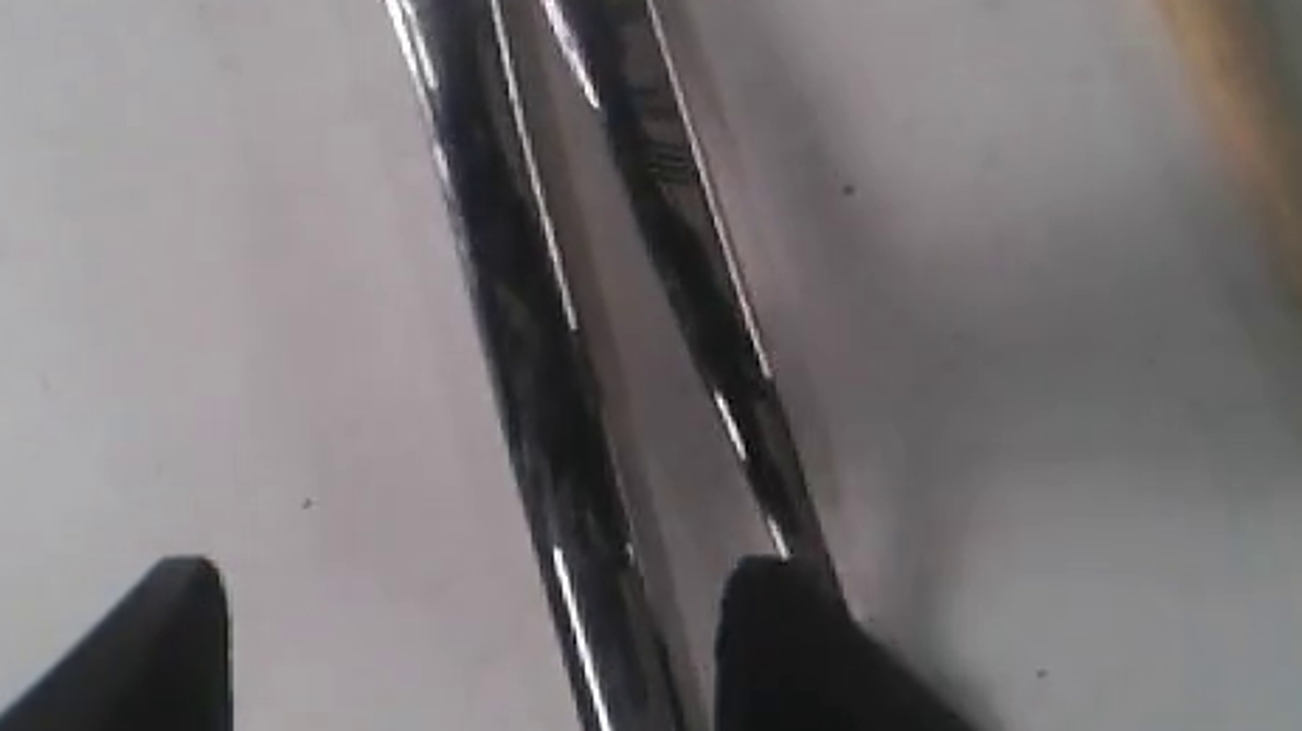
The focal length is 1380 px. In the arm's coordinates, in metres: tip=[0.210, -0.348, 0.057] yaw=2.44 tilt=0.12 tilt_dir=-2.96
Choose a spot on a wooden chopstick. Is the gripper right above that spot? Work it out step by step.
Wooden chopstick: pixel (1221, 43)
Spot straight below the gripper: (458, 535)
Gap right in the image ~ 0.071 m
Gap up in the image ~ 0.051 m
Image right, in the arm's axes = (cos(yaw), sin(yaw)) = (cos(2.44), sin(2.44)) = (-0.764, 0.645)
Image up, in the arm's axes = (-sin(yaw), cos(yaw)) = (-0.645, -0.764)
Move = gap right * image right + gap up * image up = 0.071 * (-0.764, 0.645) + 0.051 * (-0.645, -0.764) = (-0.087, 0.007) m
New position = tip + move = (0.210, -0.348) + (-0.087, 0.007) = (0.123, -0.341) m
Distance to move = sqrt((-0.087)**2 + 0.007**2) = 0.087 m
Lined up (within 0.02 m)? 0.087 >= 0.02, so no
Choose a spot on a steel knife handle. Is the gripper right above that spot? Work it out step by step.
Steel knife handle: pixel (507, 296)
Spot straight below the gripper: (458, 535)
Gap right in the image ~ 0.004 m
Gap up in the image ~ 0.026 m
Image right, in the arm's axes = (cos(yaw), sin(yaw)) = (cos(2.44), sin(2.44)) = (-0.764, 0.645)
Image up, in the arm's axes = (-sin(yaw), cos(yaw)) = (-0.645, -0.764)
Move = gap right * image right + gap up * image up = 0.004 * (-0.764, 0.645) + 0.026 * (-0.645, -0.764) = (-0.020, -0.017) m
New position = tip + move = (0.210, -0.348) + (-0.020, -0.017) = (0.190, -0.365) m
Distance to move = sqrt((-0.020)**2 + (-0.017)**2) = 0.026 m
Lined up (within 0.02 m)? 0.026 >= 0.02, so no
